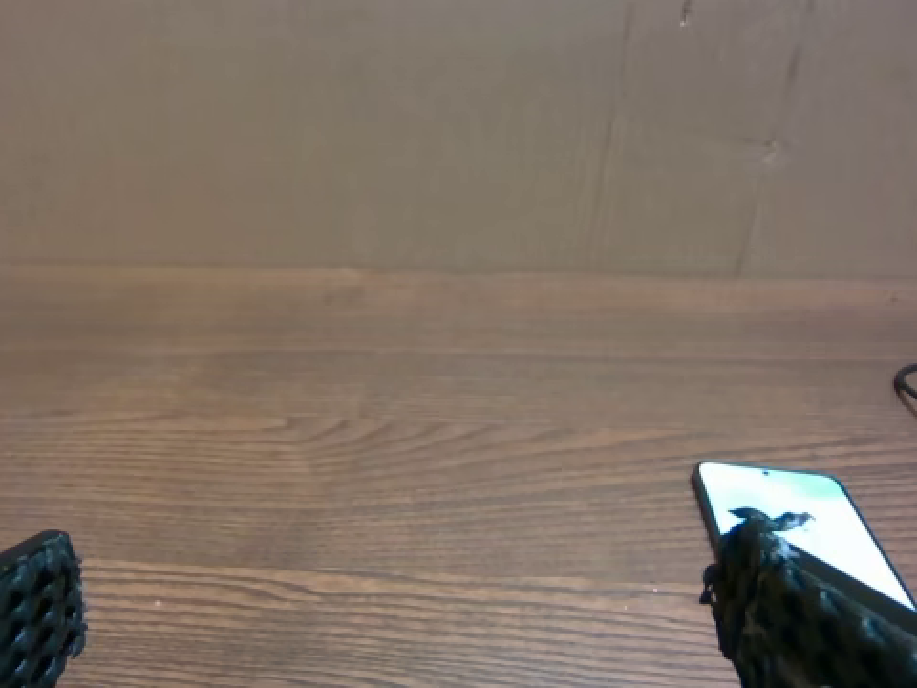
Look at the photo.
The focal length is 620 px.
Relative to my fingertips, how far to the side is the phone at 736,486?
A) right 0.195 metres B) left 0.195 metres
A
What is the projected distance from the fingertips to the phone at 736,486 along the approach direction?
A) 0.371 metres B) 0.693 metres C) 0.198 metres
C
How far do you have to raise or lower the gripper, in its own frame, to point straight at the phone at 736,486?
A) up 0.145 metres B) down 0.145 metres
B
